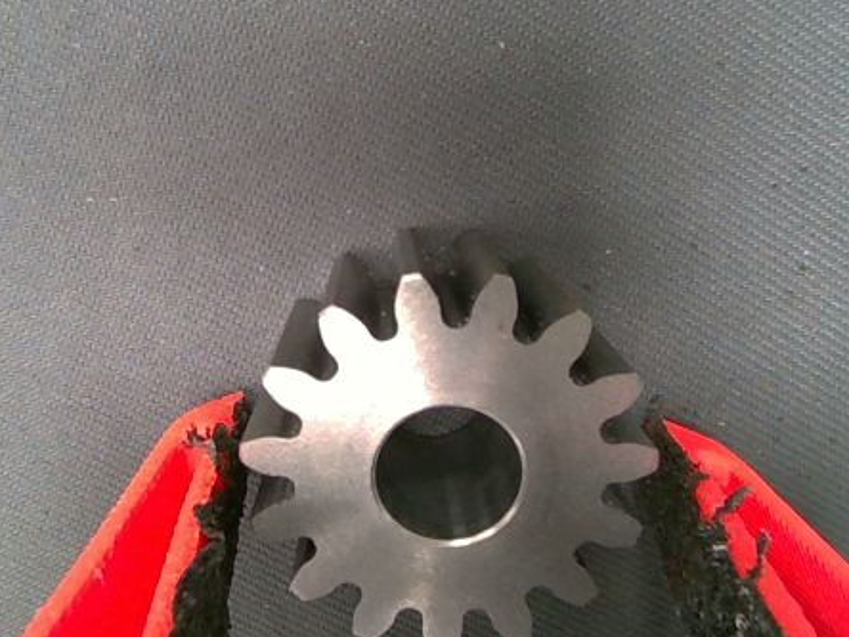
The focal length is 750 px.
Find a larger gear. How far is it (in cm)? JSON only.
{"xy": [440, 461], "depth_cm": 9.0}
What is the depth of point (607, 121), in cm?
9.5
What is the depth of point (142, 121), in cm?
9.4
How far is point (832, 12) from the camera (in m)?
0.09
